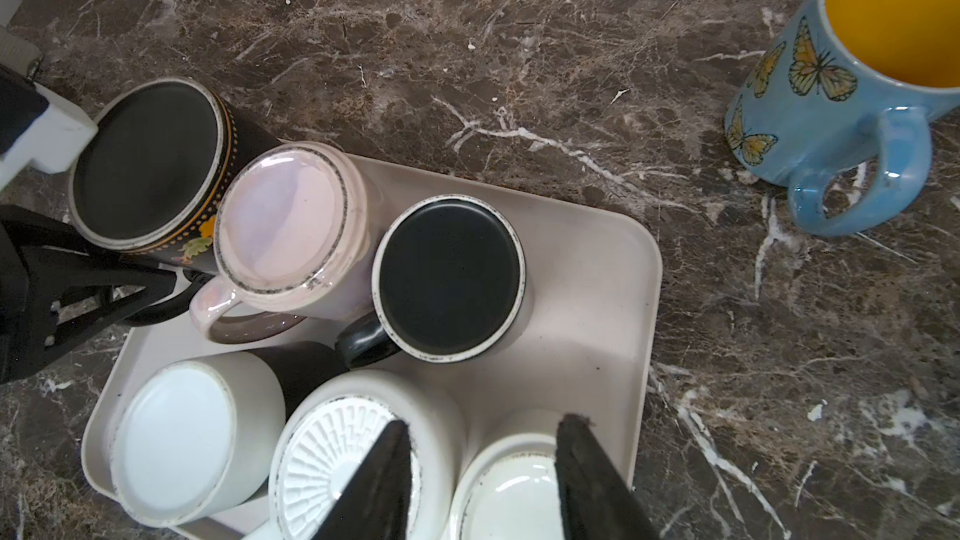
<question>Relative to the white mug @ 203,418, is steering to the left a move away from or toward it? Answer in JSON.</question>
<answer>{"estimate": "toward"}</answer>
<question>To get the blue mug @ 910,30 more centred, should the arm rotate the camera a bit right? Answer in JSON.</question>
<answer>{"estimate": "yes"}</answer>
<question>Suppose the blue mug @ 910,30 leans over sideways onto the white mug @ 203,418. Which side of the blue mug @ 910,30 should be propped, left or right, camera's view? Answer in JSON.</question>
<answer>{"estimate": "left"}</answer>
